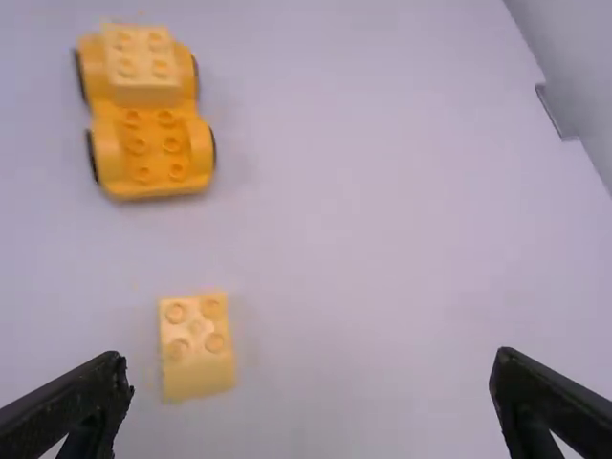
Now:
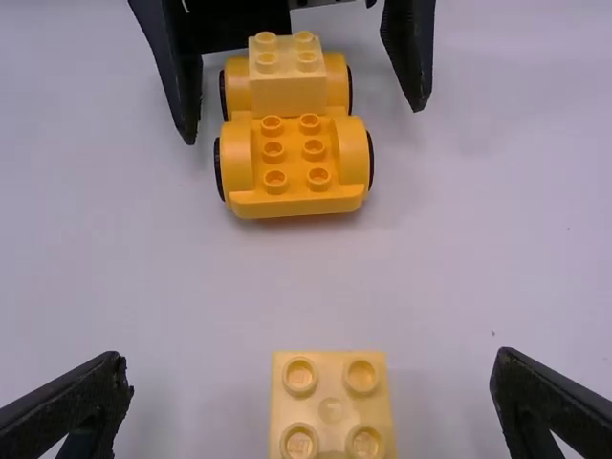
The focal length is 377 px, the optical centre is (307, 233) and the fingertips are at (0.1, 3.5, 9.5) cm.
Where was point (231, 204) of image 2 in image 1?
[108, 191]
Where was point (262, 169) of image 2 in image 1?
[130, 164]
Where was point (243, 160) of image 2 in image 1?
[114, 155]
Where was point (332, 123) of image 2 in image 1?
[183, 122]
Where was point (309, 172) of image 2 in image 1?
[168, 167]
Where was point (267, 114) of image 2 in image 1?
[127, 107]
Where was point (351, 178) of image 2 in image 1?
[200, 170]
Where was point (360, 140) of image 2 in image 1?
[205, 139]
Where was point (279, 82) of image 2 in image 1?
[138, 87]
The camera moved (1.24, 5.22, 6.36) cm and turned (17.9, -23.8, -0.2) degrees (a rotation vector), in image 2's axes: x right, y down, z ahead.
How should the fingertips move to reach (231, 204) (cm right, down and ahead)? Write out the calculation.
In image 1: (108, 191)
Lens distortion: small
Corrected for the turn = (108, 191) rotated by (-17.9, 23.8, 0.2) degrees = (280, 309)
Disparity in y = 309 - 204 = 105 px
Pixels from centre = 309 - 233 = 76 px
Depth = (focal length · move down - pixels from centre · move ahead) / disparity = (377 · 5.22 - 76 · 6.36) / 105 = (1967.94 - 483.36) / 105 = 1484.58 / 105 = 14.1 cm
Right of the camera = (x - centre x) · depth / focal length = (231 - 307) · 14.1 / 377 = -2.8 cm
Down from the camera = (y - centre y) · depth / focal length = (204 - 233) · 14.1 / 377 = -1.1 cm
From the fingertips = (right, down, depth) - fingertips = (-2.8, -1.1, 14.1) - (0.1, 3.5, 9.5) = (-2.9, -4.6, 4.6) cm
Between the fingers? no
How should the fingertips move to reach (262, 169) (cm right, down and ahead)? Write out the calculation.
In image 1: (130, 164)
Lens distortion: small
Corrected for the turn = (130, 164) rotated by (-17.9, 23.8, 0.2) degrees = (300, 285)
Disparity in y = 285 - 169 = 116 px
Pixels from centre = 285 - 233 = 52 px
Depth = (focal length · move down - pixels from centre · move ahead) / disparity = (377 · 5.22 - 52 · 6.36) / 116 = (1967.94 - 330.72) / 116 = 1637.22 / 116 = 14.1 cm
Right of the camera = (x - centre x) · depth / focal length = (262 - 307) · 14.1 / 377 = -1.7 cm
Down from the camera = (y - centre y) · depth / focal length = (169 - 233) · 14.1 / 377 = -2.4 cm
From the fingertips = (right, down, depth) - fingertips = (-1.7, -2.4, 14.1) - (0.1, 3.5, 9.5) = (-1.8, -5.9, 4.6) cm
Between the fingers? no
